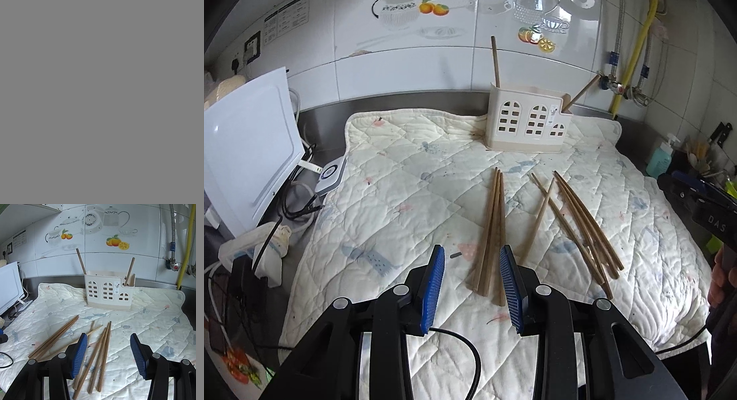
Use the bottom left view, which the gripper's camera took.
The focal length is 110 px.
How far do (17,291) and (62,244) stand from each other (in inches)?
15.24

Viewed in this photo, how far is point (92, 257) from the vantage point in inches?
18.06

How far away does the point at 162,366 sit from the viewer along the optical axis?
5.5 centimetres

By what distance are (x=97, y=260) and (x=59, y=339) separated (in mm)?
358

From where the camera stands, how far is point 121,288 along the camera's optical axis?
38.0cm

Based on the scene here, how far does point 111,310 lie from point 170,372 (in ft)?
1.245

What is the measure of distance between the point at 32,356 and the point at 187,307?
677 mm

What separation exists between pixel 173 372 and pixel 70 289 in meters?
0.512

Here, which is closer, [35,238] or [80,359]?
[80,359]

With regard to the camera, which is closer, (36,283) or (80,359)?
(80,359)

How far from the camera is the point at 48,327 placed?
0.346 metres

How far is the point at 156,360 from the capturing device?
2.48 inches

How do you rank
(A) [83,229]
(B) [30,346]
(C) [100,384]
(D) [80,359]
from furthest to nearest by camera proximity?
(A) [83,229]
(B) [30,346]
(C) [100,384]
(D) [80,359]

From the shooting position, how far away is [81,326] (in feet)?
1.145

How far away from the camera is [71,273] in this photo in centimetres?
52.0

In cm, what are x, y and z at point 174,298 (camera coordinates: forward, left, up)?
(39.9, -34.7, 2.4)

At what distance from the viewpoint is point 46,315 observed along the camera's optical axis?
406 millimetres

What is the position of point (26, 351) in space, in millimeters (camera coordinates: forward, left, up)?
(246, 224, -143)

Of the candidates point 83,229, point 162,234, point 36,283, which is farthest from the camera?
point 36,283

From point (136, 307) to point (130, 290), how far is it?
10.3 centimetres

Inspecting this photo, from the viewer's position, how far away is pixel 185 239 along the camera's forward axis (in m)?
0.290

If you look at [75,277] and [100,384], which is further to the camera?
[75,277]

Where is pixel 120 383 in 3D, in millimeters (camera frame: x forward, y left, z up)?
(175, -45, -173)
